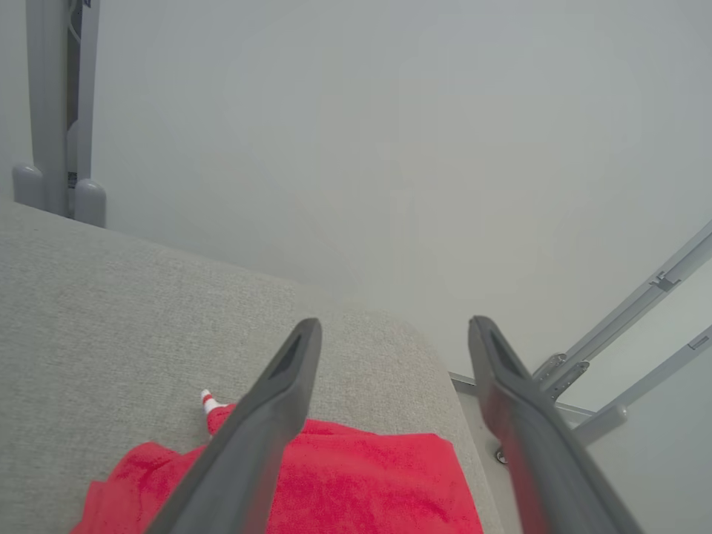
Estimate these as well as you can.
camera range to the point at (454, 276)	707 millimetres.
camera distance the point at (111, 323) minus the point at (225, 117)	-276 millimetres.
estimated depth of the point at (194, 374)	261 millimetres.
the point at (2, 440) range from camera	187 millimetres.
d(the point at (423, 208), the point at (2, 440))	554 millimetres.
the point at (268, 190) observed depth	611 millimetres.
